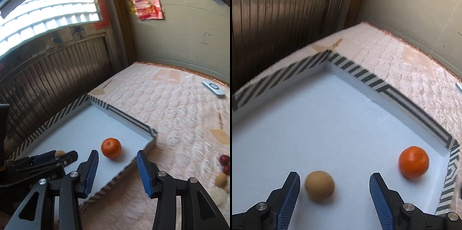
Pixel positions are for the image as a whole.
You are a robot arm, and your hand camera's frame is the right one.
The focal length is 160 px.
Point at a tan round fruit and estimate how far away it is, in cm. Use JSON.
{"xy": [320, 186], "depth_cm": 11.8}
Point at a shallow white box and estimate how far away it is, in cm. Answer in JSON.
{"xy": [310, 114], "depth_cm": 17.9}
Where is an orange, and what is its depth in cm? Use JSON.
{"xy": [414, 161], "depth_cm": 14.4}
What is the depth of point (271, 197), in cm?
8.7
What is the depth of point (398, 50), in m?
0.367
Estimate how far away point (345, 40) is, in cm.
32.3
